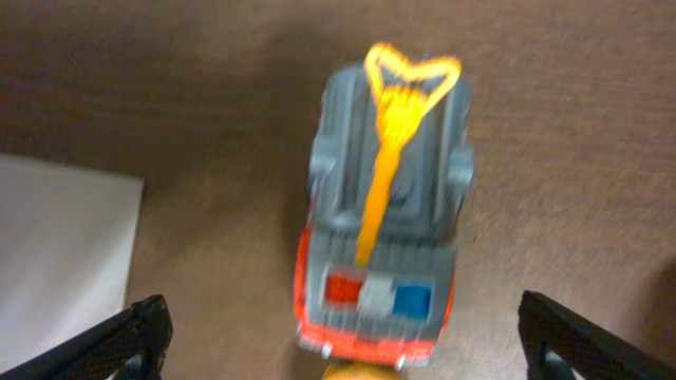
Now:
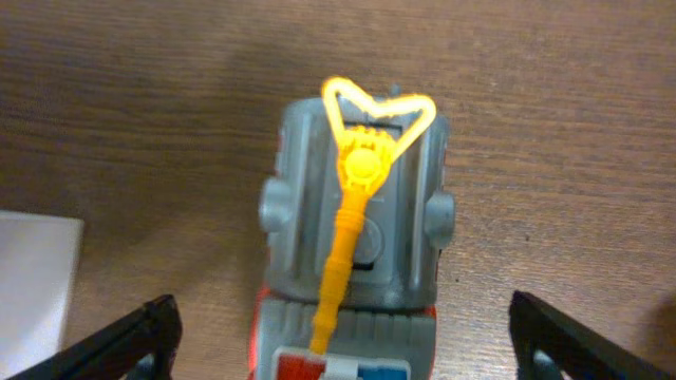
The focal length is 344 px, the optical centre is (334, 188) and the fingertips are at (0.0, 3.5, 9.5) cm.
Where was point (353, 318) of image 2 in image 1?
[386, 248]
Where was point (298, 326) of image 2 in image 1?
[342, 252]
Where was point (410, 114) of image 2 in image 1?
[437, 77]
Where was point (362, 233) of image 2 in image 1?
[396, 177]
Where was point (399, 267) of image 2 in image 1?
[426, 205]
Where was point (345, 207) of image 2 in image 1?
[383, 152]
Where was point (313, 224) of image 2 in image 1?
[355, 170]
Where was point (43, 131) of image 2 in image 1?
[111, 104]
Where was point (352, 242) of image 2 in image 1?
[388, 181]
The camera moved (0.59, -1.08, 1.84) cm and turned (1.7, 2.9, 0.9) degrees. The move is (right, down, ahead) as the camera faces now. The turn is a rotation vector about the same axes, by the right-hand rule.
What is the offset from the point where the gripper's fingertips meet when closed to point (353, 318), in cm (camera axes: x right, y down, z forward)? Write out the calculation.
Same point in image 1: (386, 248)
Lens distortion: small
With the camera's turn undone = (386, 248) rotated by (-1.7, -2.9, -0.9) degrees = (370, 257)
Parallax in y = 257 − 318 = -61 px
Pixels from centre = 257 − 188 = 69 px
Depth = (focal length × move down − pixels from centre × move ahead) ÷ parallax = (344 × (-1.08) − 69 × 1.84) ÷ (-61) = (-371.52 − 126.96) ÷ (-61) = -498.48 ÷ (-61) = 8.2 cm
Right of the camera = (x − centre x) × depth ÷ focal length = (353 − 334) × 8.2 ÷ 344 = 0.5 cm
Down from the camera = (y − centre y) × depth ÷ focal length = (318 − 188) × 8.2 ÷ 344 = 3.1 cm
Offset = (right, down, depth) − fingertips = (0.5, 3.1, 8.2) − (0.0, 3.5, 9.5) = (0.5, -0.4, -1.3) cm
Between the fingers? yes
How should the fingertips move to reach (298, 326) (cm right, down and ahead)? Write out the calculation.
Same point in image 1: (342, 252)
Lens distortion: small
With the camera's turn undone = (342, 252) rotated by (-1.7, -2.9, -0.9) degrees = (326, 263)
Parallax in y = 263 − 326 = -63 px
Pixels from centre = 263 − 188 = 75 px
Depth = (focal length × move down − pixels from centre × move ahead) ÷ parallax = (344 × (-1.08) − 75 × 1.84) ÷ (-63) = (-371.52 − 138) ÷ (-63) = -509.52 ÷ (-63) = 8.1 cm
Right of the camera = (x − centre x) × depth ÷ focal length = (298 − 334) × 8.1 ÷ 344 = -0.8 cm
Down from the camera = (y − centre y) × depth ÷ focal length = (326 − 188) × 8.1 ÷ 344 = 3.2 cm
Offset = (right, down, depth) − fingertips = (-0.8, 3.2, 8.1) − (0.0, 3.5, 9.5) = (-0.8, -0.3, -1.4) cm
Between the fingers? yes
